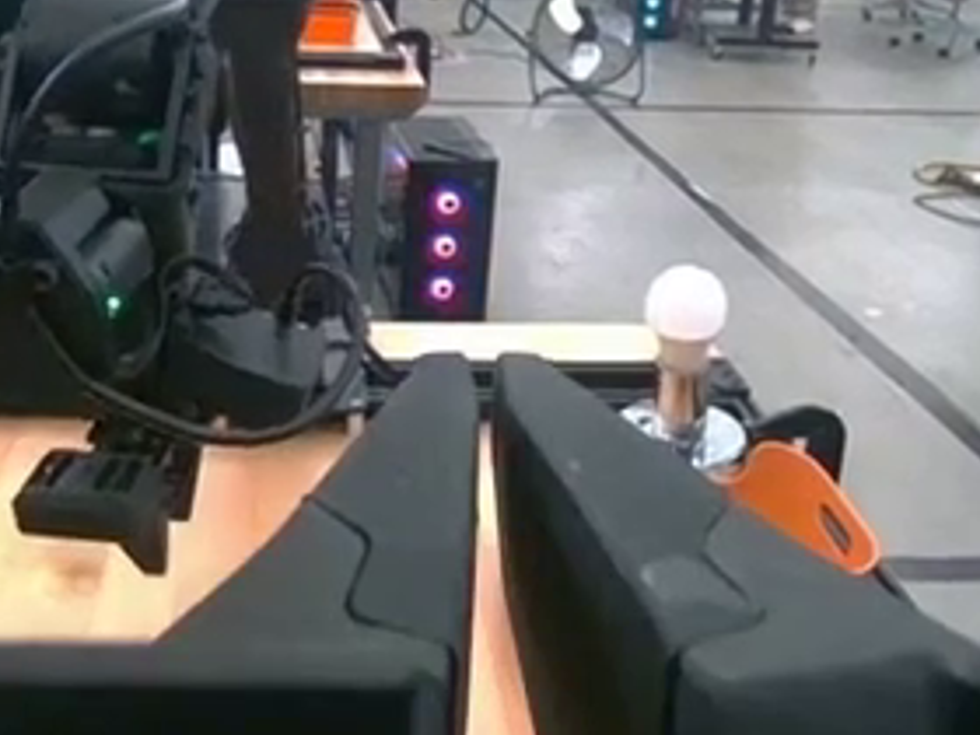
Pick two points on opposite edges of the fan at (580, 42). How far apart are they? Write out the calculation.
Real span ≈ 56.7 cm
Endpoints: (530, 42), (638, 42)
Apparent span = 638 - 530 = 108 px
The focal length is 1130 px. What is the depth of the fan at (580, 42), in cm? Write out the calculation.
Distance = focal length × real span / apparent span = 1130 × 56.7 / 108 = 593.2 cm
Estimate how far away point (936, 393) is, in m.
2.94
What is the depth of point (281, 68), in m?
0.72
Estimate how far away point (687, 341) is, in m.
0.82
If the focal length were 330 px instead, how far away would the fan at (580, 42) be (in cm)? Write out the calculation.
Distance = focal length × real span / apparent span = 330 × 56.7 / 108 = 173.2 cm
